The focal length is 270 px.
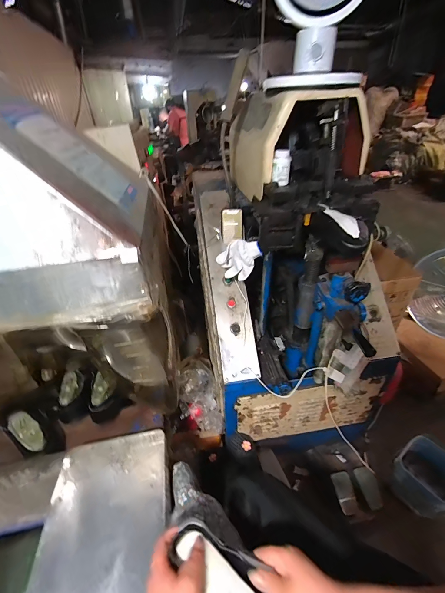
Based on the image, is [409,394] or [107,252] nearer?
[107,252]

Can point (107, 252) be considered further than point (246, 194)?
No

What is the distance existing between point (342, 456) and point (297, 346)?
0.631 m

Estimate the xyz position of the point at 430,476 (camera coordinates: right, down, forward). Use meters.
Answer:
(0.871, 0.756, 1.151)

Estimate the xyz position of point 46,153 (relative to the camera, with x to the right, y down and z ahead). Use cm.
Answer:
(-32.9, -26.8, 51.3)

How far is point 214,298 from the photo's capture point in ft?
3.259

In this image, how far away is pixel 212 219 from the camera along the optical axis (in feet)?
3.475

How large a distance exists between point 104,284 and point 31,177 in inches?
8.32

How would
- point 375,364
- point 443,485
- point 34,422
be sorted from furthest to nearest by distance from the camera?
point 443,485 > point 375,364 > point 34,422

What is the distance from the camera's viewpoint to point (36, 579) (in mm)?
445

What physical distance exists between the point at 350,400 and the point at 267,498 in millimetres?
684

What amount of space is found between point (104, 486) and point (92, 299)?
382 millimetres

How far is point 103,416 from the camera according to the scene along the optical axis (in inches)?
29.89

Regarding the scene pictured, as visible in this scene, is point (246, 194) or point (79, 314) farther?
point (246, 194)

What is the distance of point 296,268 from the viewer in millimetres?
1193

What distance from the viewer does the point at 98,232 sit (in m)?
0.495

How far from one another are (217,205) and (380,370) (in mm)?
876

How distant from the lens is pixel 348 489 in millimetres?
1146

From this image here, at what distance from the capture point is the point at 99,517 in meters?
0.515

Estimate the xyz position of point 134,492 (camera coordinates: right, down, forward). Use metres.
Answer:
(-0.176, 0.394, 0.550)

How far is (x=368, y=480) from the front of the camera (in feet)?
3.757

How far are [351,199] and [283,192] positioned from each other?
0.660 feet

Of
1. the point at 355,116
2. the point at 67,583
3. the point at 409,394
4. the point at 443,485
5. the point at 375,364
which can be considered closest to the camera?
the point at 67,583
